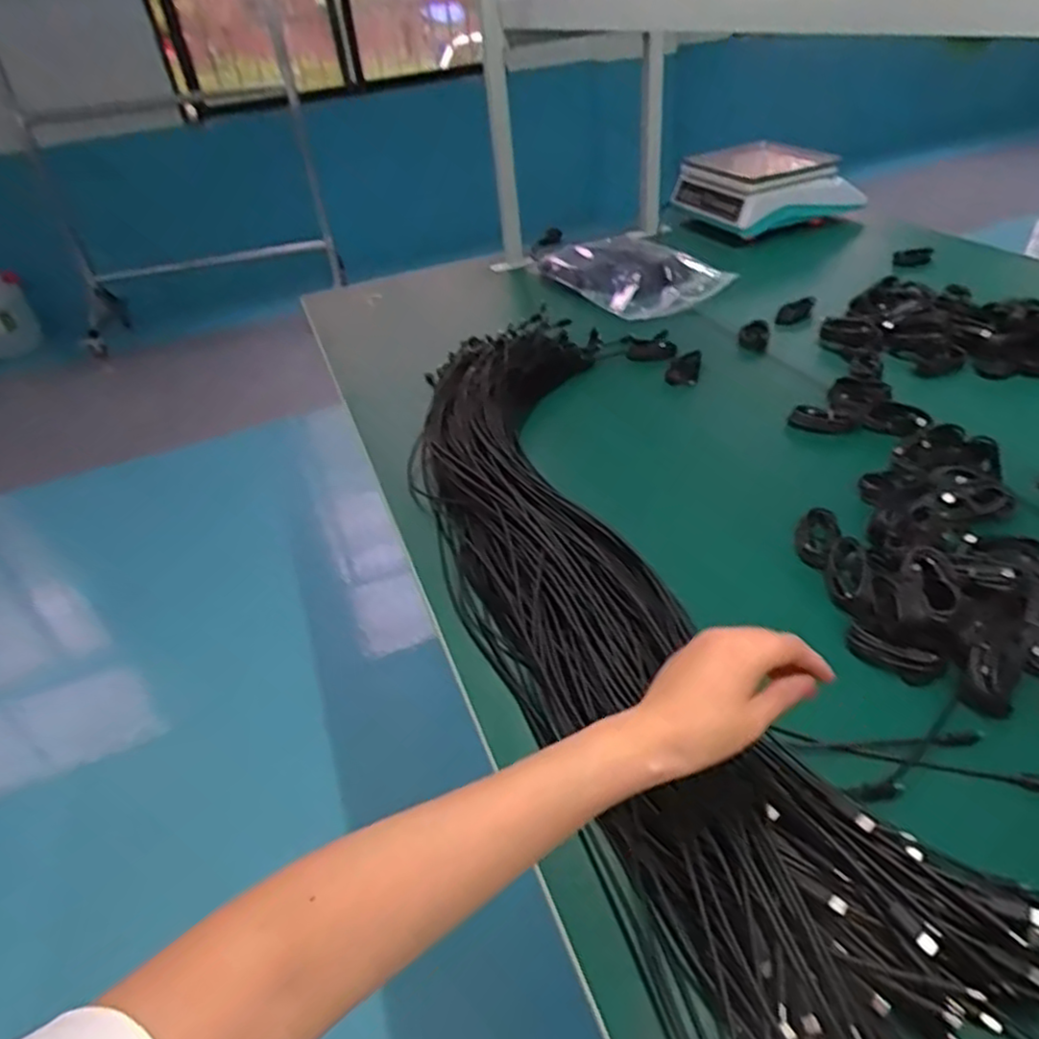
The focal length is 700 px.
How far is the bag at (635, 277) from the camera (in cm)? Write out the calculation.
Opposite edges: (536, 260), (736, 278)
Real span ≈ 38.1 cm
Span in the image = √((736 - 536)² + (278 - 260)²) = 201 px
Depth = focal length · real span / span in the image = 700 · 38.1 / 201 = 132.7 cm
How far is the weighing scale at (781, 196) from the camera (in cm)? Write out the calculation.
Opposite edges: (671, 204), (838, 165)
Real span ≈ 37.9 cm
Span in the image = √((838 - 671)² + (204 - 165)²) = 171 px
Depth = focal length · real span / span in the image = 700 · 37.9 / 171 = 155.1 cm
